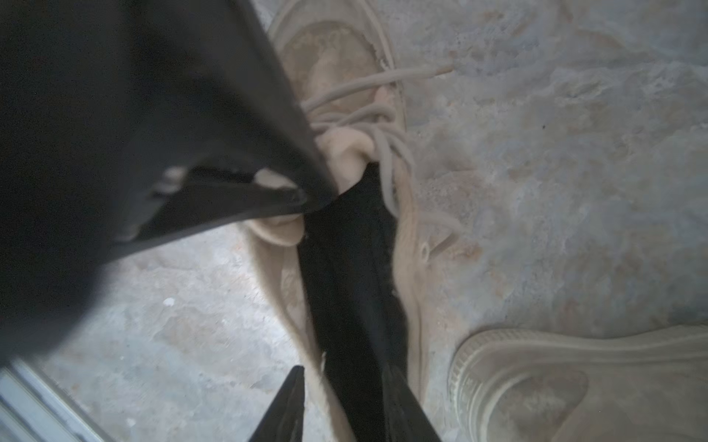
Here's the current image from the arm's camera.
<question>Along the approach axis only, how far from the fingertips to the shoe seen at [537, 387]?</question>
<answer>About 2.4cm.</answer>
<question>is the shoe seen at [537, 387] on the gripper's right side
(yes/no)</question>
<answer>Yes.</answer>
